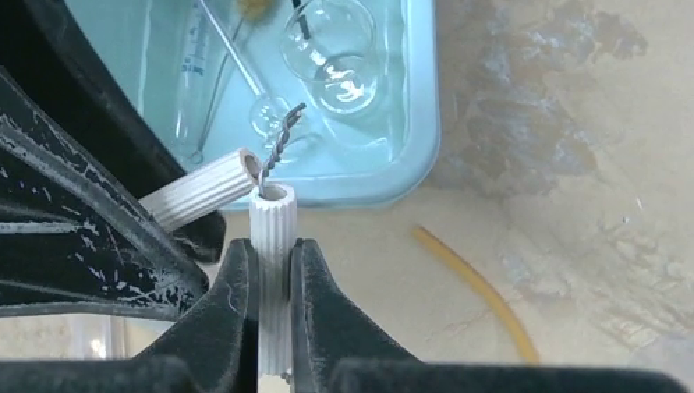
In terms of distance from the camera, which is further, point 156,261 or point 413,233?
point 413,233

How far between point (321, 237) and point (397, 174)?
158 millimetres

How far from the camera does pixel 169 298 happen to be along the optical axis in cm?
13.6

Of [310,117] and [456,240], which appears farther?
[310,117]

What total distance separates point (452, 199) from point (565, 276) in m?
0.080

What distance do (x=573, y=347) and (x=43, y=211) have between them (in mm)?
324

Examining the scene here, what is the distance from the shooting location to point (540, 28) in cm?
41.1

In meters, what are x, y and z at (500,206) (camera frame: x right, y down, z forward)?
(0.095, 0.006, 0.391)

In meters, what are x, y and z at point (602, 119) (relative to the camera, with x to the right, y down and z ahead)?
(0.157, -0.048, 0.393)

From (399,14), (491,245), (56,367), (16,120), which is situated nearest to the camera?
(56,367)

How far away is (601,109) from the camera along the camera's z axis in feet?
1.291

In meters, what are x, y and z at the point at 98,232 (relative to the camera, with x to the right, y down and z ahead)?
(-0.054, 0.008, 0.126)

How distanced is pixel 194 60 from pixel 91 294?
33.0 cm

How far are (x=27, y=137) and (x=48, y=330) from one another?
14.42 inches

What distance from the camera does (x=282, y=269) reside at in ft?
0.387

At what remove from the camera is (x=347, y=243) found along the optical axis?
402 mm

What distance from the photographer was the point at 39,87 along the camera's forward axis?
136mm

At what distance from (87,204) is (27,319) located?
0.367m

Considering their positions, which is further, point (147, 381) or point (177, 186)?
point (177, 186)

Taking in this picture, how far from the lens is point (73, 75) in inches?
5.33

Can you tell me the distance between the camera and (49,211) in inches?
4.80

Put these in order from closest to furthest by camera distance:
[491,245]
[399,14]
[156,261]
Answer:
1. [156,261]
2. [491,245]
3. [399,14]

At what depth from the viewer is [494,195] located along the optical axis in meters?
0.393
